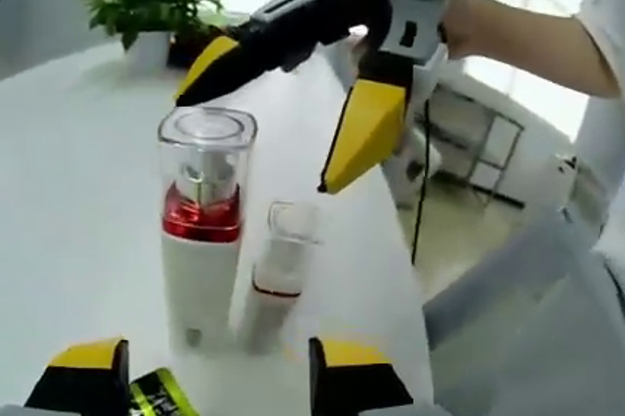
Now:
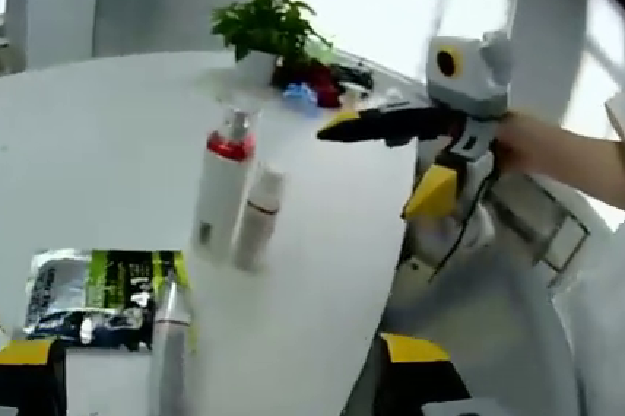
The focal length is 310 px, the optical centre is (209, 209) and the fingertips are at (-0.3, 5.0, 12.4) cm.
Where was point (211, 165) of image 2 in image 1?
[177, 248]
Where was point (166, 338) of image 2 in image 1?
out of view
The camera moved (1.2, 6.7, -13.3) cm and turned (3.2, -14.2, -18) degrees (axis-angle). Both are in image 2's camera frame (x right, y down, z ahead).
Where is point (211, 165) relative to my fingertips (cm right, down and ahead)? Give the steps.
In image 1: (177, 248)
Lens distortion: small
Corrected for the turn = (177, 248) rotated by (-3.2, 14.2, 18) degrees = (240, 266)
Disparity in y = 266 − 165 = 101 px
Pixels from centre = 266 − 209 = 57 px
Depth = (focal length × move down − pixels from centre × move ahead) / disparity = (310 × 6.7 − 57 × (-13.3)) / 101 = (2077 − (-758.1)) / 101 = 2835.1 / 101 = 28.1 cm
Right of the camera = (x − centre x) × depth / focal length = (211 − 209) × 28.1 / 310 = 0.2 cm
Down from the camera = (y − centre y) × depth / focal length = (165 − 209) × 28.1 / 310 = -4.0 cm
From the fingertips = (right, down, depth) − fingertips = (0.2, -4.0, 28.1) − (-0.3, 5.0, 12.4) = (0.5, -9.0, 15.7) cm
Between the fingers? no
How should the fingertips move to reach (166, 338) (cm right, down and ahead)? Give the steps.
In image 1: out of view, so can't triangulate
Estimated depth ≈ 21.4 cm
Right of the camera ≈ -3.2 cm
Down from the camera ≈ 9.6 cm
From the fingertips = (right, down, depth) − fingertips = (-3.2, 9.6, 21.4) − (-0.3, 5.0, 12.4) = (-2.9, 4.6, 9.0) cm
Between the fingers? no
